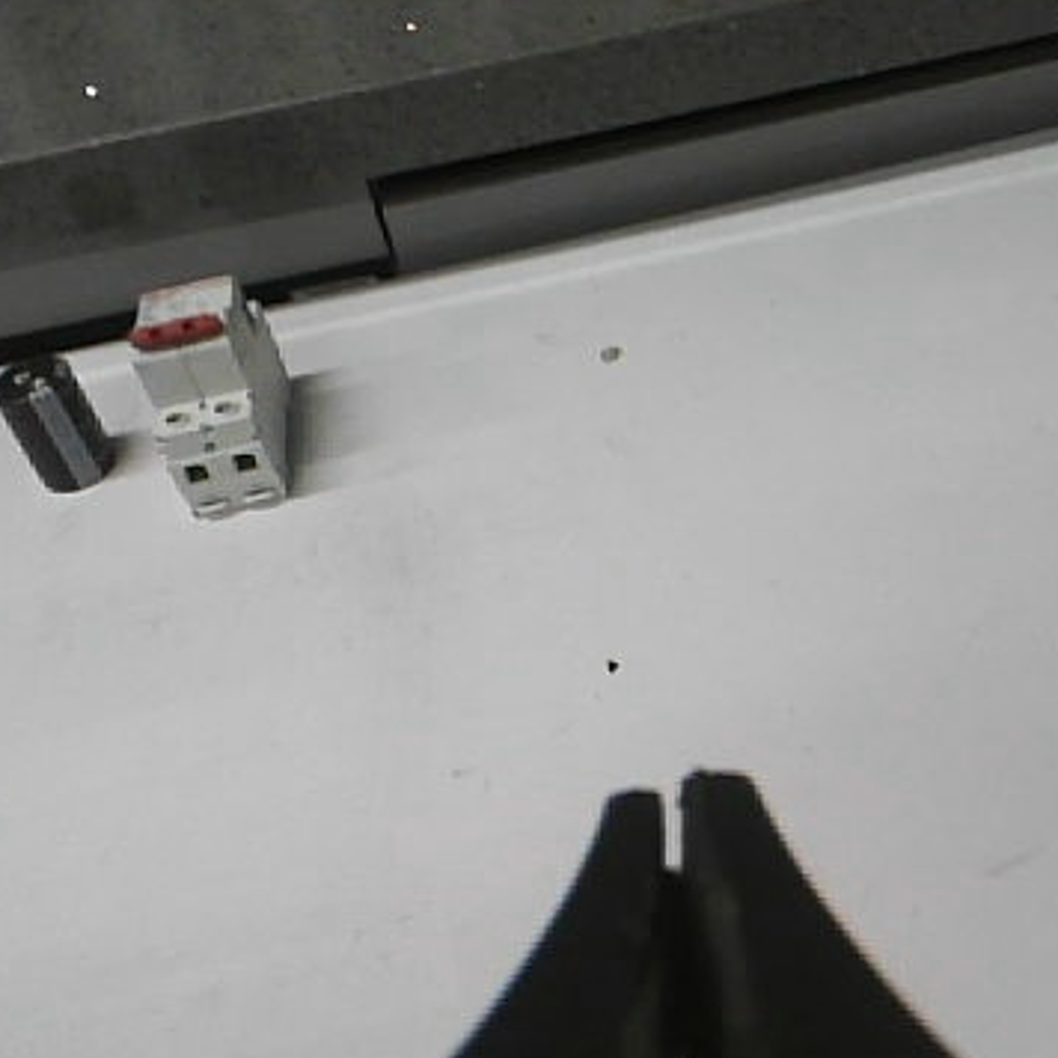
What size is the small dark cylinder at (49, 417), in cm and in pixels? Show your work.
Actual size: about 5.1 cm
Endpoints: (20, 364), (87, 487)
Apparent size = sqrt((87 - 20)^2 + (487 - 364)^2) = 140 px
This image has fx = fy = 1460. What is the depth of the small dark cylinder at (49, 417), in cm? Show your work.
Distance = focal length * actual size / apparent size = 1460 * 5.1 / 140 = 53.2 cm
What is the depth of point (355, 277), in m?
0.65
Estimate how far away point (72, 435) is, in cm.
55.3
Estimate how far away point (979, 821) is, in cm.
39.4
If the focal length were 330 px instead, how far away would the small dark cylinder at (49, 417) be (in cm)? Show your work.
Distance = focal length * actual size / apparent size = 330 * 5.1 / 140 = 12.0 cm
